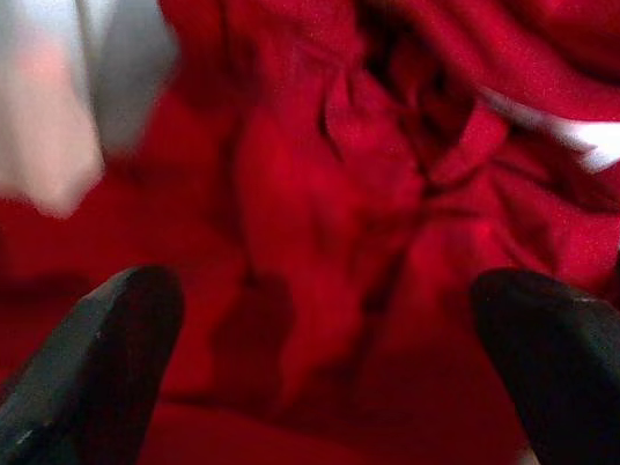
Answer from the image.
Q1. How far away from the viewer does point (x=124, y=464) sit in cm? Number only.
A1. 8.1

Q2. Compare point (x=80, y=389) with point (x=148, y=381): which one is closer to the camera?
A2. point (x=80, y=389)

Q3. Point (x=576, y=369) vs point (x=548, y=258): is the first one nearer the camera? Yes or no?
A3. yes

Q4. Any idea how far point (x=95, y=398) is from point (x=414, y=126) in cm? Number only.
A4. 13.1

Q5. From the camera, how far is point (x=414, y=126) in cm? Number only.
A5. 16.0

